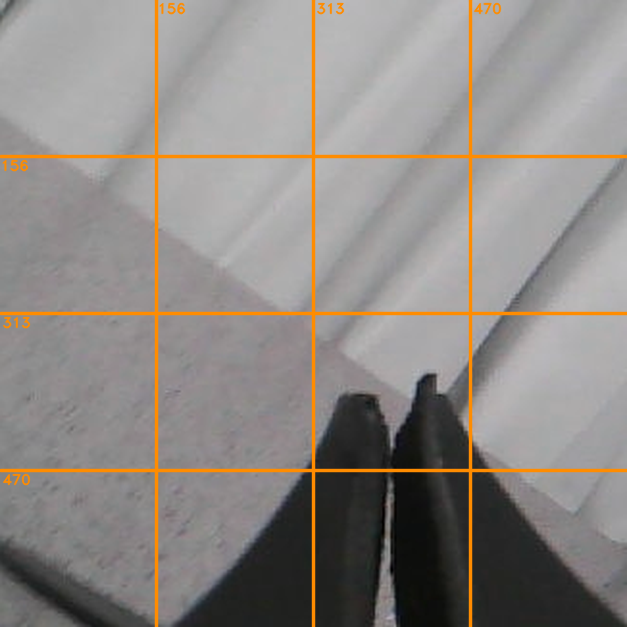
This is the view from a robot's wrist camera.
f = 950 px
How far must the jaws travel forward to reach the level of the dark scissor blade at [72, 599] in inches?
5.3 inches.
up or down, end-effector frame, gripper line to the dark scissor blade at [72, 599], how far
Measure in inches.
5.8 inches down.
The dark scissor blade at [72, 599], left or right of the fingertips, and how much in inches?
3.8 inches left.
